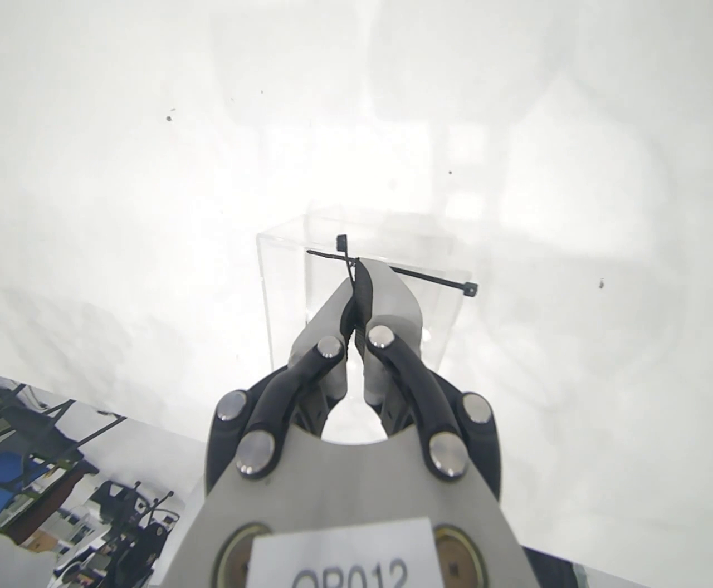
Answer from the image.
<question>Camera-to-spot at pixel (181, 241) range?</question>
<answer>0.179 meters</answer>
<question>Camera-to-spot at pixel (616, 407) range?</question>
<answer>0.153 meters</answer>
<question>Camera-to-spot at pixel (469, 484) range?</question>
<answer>0.056 meters</answer>
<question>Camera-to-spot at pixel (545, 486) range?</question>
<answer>0.201 meters</answer>
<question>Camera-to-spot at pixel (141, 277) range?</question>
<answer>0.209 meters</answer>
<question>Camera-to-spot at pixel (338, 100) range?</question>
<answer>0.114 meters</answer>
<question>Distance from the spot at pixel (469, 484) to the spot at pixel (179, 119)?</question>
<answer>0.201 meters</answer>
